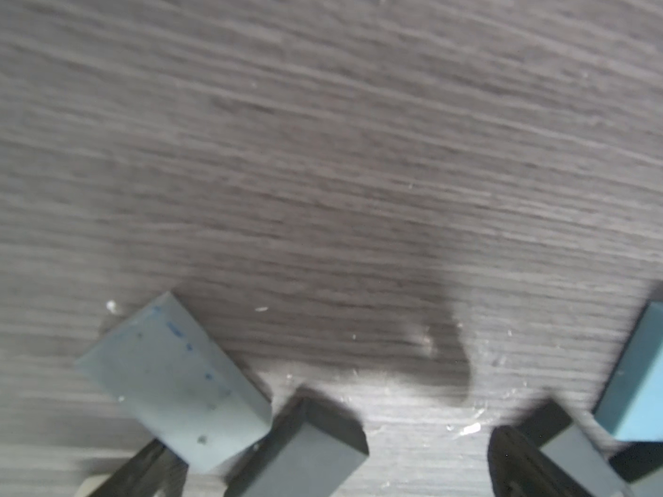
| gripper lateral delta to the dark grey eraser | Left: 1.1 centimeters. |
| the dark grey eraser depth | 9.1 centimeters. |
